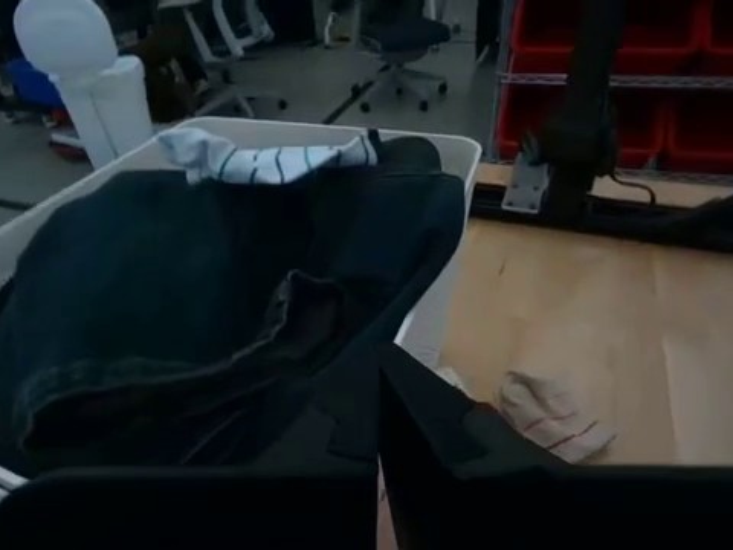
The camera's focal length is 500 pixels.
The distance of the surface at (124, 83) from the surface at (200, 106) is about 33.3 inches.
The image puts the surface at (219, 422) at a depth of 9.8 inches.
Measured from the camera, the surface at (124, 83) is 89.1 inches away.
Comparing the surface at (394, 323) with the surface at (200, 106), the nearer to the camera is the surface at (394, 323).
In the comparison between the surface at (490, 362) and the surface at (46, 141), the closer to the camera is the surface at (490, 362).
